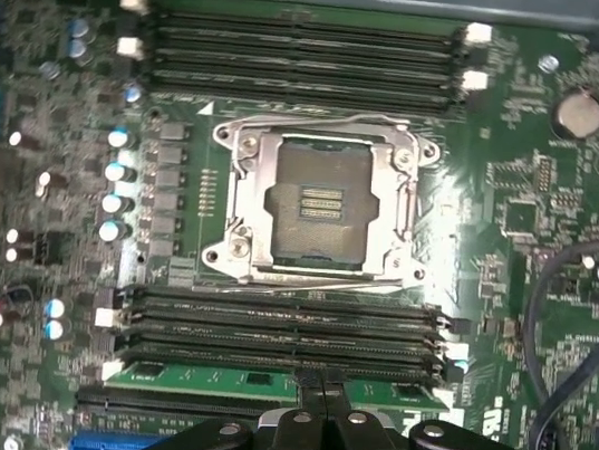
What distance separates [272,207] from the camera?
7.77 inches

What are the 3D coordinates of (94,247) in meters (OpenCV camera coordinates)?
(-0.094, 0.010, 0.200)

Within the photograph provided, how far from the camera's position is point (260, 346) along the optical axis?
0.197 m

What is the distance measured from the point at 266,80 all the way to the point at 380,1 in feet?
0.207

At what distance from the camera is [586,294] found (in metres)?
0.203

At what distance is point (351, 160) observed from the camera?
0.653ft

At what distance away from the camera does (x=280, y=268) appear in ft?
0.640

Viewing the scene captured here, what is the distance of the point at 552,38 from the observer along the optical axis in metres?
0.204

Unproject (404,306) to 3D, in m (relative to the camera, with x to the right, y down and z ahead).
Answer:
(0.048, 0.037, 0.201)

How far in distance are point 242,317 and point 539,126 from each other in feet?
0.536

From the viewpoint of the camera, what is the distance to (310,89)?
0.199 m

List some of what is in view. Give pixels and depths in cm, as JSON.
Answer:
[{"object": "empty processor socket", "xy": [322, 199], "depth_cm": 19.9}, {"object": "ram", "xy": [266, 380], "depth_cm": 18.6}]

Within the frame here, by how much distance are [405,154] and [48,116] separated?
164 millimetres

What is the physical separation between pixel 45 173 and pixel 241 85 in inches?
3.71

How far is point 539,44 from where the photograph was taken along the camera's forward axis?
0.669 feet
